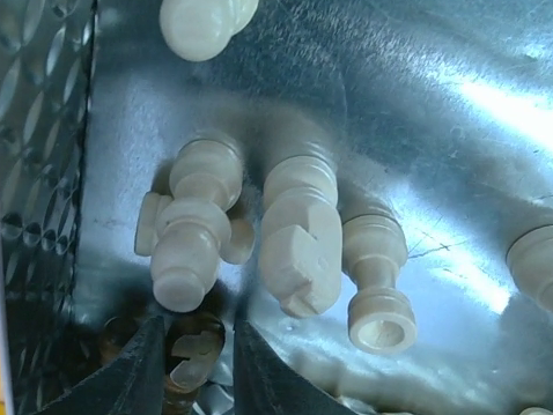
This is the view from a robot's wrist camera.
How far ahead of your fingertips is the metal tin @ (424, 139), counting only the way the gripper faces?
1.2 centimetres.
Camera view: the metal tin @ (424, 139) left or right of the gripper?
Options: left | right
right
